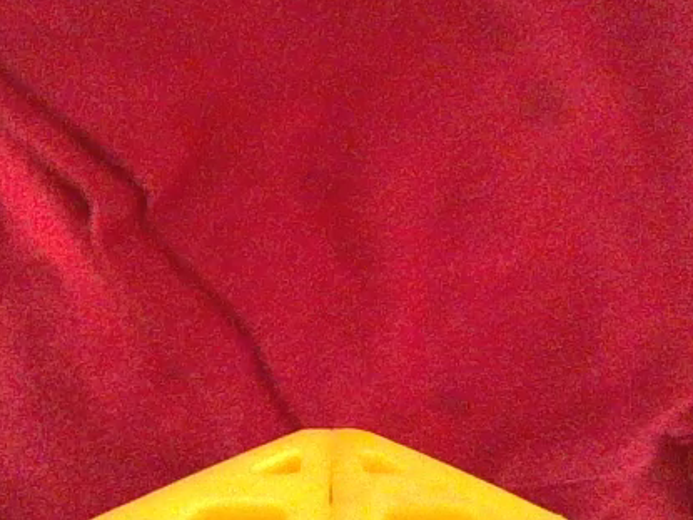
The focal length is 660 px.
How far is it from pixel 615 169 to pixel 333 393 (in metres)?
0.084

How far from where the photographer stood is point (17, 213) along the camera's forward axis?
117 millimetres

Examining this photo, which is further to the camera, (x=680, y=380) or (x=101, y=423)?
(x=680, y=380)

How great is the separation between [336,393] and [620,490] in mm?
82

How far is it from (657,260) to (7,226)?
14.6 cm

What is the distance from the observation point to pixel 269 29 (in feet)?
0.417

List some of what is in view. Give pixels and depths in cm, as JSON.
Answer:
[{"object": "red t-shirt", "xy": [461, 116], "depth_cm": 14.2}]

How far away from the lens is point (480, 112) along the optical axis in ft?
0.470

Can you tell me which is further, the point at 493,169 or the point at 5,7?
the point at 493,169

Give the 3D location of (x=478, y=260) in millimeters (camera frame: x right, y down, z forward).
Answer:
(29, 0, 147)

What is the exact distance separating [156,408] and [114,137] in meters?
0.053

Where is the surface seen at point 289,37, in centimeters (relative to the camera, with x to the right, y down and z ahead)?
(-1.1, -4.4, 12.8)

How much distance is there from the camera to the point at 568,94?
0.150m

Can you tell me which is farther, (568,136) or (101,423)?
(568,136)

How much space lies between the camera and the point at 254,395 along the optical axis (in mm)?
135

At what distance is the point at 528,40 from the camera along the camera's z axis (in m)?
0.145

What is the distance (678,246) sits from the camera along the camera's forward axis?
0.538 ft

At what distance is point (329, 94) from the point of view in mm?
132
